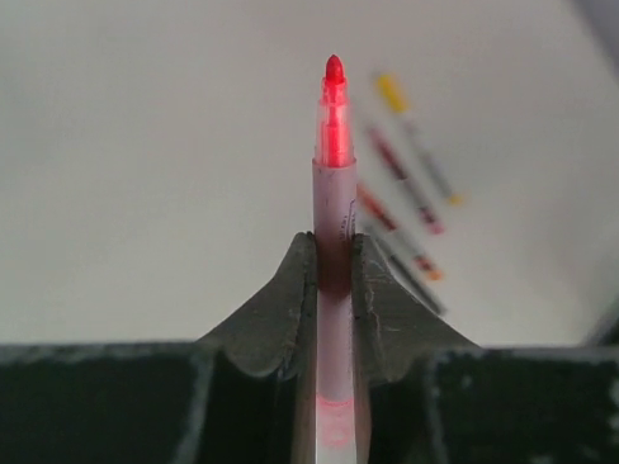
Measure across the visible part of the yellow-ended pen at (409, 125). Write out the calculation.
Real size ≈ 14.2 cm
Opposite edges: (381, 74), (453, 204)
Apparent size = √((453 - 381)² + (204 - 74)²) = 149 px
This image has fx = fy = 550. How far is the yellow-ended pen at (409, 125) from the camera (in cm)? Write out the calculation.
Distance from the camera = focal length × real size / apparent size = 550 × 14.2 / 149 = 52.4 cm
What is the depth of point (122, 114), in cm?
40.1
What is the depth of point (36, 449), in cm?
3.0
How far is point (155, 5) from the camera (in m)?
0.443
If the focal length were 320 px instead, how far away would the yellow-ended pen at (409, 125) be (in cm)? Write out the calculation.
Distance from the camera = focal length × real size / apparent size = 320 × 14.2 / 149 = 30.5 cm
